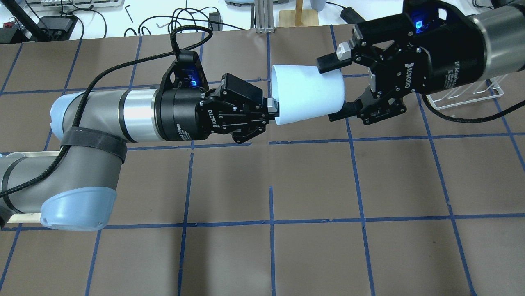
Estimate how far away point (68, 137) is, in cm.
36.5
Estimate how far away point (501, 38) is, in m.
0.30
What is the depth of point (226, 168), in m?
0.86
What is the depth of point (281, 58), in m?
1.02
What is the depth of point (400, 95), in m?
0.38
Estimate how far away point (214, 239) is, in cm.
77.4
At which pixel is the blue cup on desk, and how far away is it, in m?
(317, 5), 1.181 m
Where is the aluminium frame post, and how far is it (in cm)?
(264, 9), 97.0 cm
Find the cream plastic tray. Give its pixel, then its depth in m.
(20, 218), 0.823 m
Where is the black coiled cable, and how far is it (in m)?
(181, 14), 1.228 m
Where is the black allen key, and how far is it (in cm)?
(127, 11), 128.3 cm
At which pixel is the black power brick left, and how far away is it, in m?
(54, 24), 1.230 m
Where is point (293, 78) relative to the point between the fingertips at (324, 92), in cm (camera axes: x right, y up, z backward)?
-4.4, 1.2, 2.7
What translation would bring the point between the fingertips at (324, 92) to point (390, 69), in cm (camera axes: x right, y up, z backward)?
6.6, 1.8, 4.6
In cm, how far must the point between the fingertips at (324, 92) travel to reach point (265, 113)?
8.3
